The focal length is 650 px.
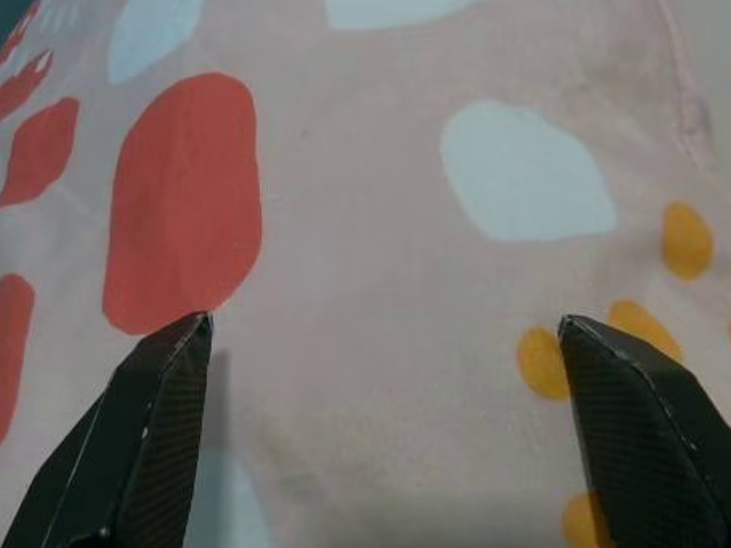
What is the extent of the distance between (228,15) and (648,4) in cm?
11.8

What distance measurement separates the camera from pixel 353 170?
0.146 metres

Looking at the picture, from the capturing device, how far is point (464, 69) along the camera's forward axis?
0.155 m

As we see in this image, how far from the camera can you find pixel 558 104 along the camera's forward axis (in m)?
0.149

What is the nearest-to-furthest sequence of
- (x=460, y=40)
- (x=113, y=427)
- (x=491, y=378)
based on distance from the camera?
(x=113, y=427), (x=491, y=378), (x=460, y=40)

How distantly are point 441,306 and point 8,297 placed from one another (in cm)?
12.5

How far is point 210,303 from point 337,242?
0.030 meters

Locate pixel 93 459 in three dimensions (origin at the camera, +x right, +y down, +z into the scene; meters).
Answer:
(-0.031, 0.021, 0.075)

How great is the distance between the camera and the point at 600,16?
16.6 centimetres

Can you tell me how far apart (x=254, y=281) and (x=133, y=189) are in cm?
5.4

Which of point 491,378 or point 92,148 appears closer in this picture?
point 491,378

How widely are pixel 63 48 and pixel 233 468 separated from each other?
209mm

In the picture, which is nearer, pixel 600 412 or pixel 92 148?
pixel 600 412

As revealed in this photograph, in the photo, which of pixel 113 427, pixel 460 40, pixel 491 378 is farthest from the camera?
pixel 460 40

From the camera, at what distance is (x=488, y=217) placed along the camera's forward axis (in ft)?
0.433

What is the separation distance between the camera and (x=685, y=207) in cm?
14.1

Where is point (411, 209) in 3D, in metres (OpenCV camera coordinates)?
(0.009, -0.014, 0.137)

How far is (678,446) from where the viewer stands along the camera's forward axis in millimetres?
78

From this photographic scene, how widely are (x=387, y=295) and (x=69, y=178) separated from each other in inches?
4.70

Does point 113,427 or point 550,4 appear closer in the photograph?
point 113,427

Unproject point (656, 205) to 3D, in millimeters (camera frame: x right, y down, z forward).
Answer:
(60, -14, 138)

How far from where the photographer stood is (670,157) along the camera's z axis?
15.3 centimetres

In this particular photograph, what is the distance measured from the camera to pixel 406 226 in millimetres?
135
